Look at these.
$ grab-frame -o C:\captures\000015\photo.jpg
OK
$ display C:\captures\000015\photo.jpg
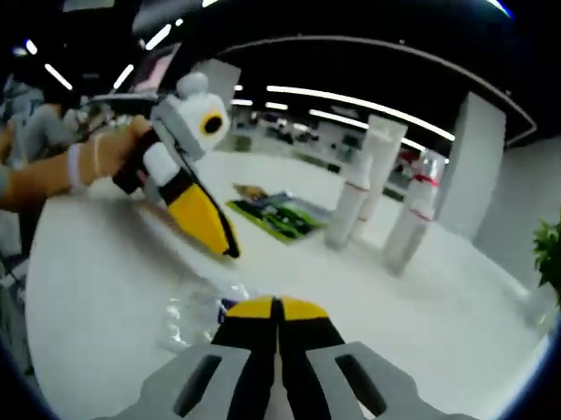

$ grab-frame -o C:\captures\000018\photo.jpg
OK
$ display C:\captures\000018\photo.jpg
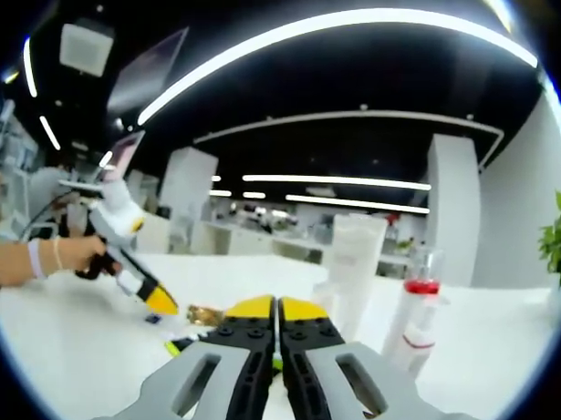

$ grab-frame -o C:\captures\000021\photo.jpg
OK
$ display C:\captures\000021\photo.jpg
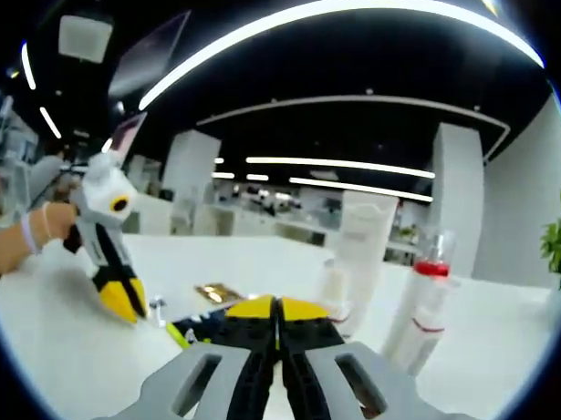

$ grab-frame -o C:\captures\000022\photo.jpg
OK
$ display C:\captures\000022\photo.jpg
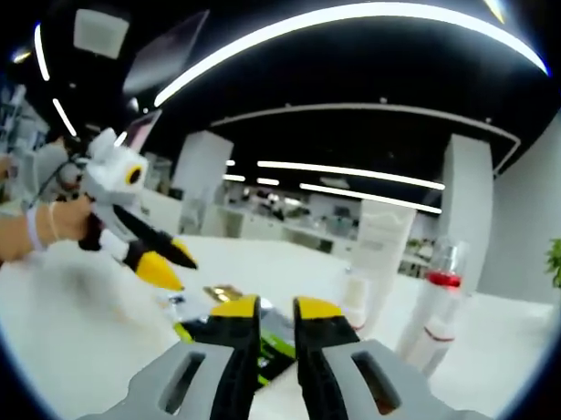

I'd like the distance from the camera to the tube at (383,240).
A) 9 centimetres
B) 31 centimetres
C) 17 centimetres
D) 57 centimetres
C
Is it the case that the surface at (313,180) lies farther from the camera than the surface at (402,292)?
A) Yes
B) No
A
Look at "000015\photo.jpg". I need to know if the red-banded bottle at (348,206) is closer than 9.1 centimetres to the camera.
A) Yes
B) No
B
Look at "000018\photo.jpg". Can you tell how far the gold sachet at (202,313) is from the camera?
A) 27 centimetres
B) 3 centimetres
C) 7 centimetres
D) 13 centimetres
A
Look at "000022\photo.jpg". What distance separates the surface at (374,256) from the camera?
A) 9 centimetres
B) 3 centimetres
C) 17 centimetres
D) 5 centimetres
C
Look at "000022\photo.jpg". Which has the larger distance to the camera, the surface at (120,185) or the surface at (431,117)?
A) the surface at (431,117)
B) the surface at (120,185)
A
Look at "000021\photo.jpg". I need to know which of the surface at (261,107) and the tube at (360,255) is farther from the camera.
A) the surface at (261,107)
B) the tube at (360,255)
A
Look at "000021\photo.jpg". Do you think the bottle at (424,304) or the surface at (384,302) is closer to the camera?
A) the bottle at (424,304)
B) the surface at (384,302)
A
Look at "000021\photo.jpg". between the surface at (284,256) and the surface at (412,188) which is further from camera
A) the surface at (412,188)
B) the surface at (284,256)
A
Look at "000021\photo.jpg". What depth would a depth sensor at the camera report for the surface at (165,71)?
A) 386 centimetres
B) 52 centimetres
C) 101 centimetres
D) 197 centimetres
D
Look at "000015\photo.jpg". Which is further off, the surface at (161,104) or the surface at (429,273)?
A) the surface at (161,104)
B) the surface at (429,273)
B
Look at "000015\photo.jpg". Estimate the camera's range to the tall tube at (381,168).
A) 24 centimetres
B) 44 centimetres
A
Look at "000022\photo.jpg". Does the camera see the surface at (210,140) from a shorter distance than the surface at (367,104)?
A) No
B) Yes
A
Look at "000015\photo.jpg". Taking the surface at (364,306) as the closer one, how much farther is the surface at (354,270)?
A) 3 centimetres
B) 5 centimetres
B
